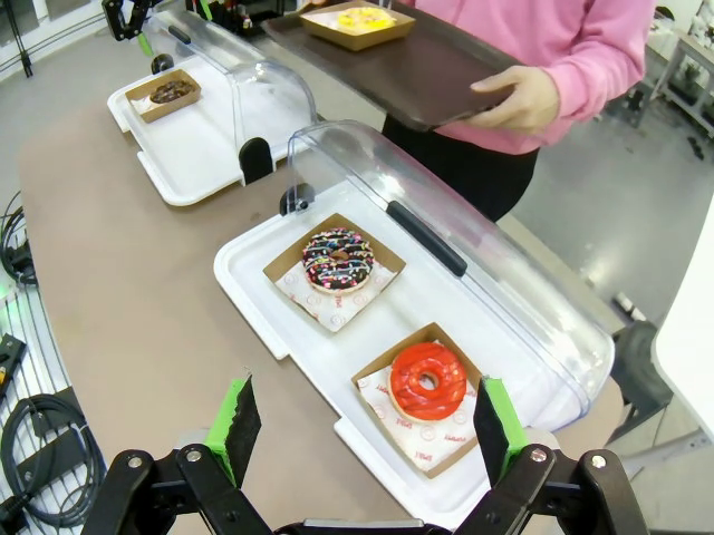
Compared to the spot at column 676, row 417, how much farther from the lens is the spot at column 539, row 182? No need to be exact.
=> About 77 cm.
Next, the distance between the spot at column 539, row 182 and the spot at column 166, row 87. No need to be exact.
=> About 196 cm.
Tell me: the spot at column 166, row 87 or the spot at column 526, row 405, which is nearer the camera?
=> The spot at column 526, row 405.
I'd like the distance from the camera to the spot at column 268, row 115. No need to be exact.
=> About 58 cm.
